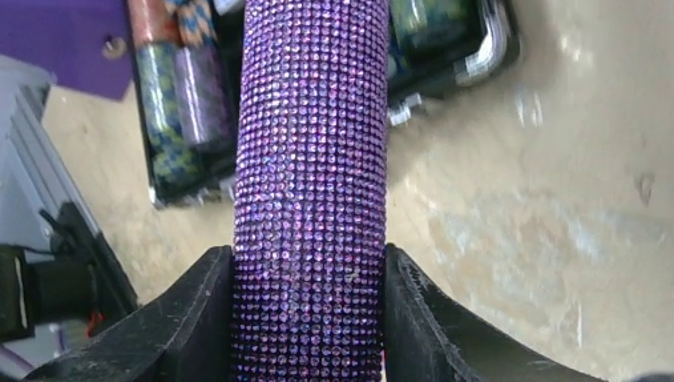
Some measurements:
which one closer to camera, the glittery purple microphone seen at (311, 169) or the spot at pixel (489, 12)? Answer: glittery purple microphone seen at (311, 169)
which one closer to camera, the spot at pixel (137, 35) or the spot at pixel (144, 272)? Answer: spot at pixel (137, 35)
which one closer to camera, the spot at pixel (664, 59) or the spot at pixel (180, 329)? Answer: spot at pixel (180, 329)
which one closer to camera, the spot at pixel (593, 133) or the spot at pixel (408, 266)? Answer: spot at pixel (408, 266)
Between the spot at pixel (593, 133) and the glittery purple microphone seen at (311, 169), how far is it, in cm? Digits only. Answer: 18.2
